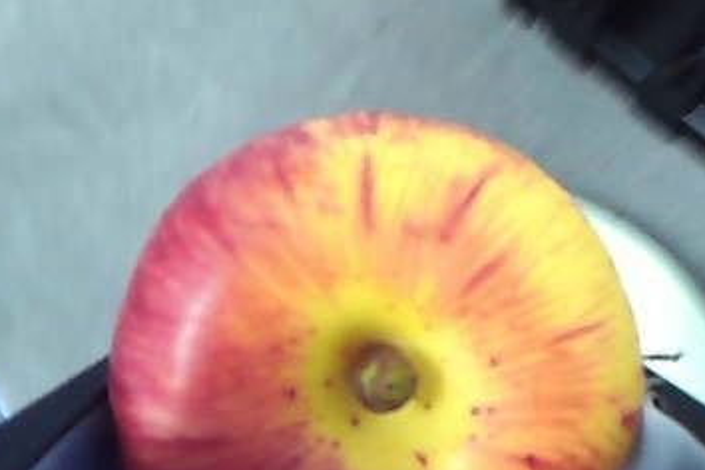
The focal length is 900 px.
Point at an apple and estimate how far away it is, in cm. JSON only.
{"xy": [375, 377], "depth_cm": 10.2}
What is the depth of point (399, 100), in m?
0.416
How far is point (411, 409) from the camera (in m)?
0.102
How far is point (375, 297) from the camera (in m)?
0.101
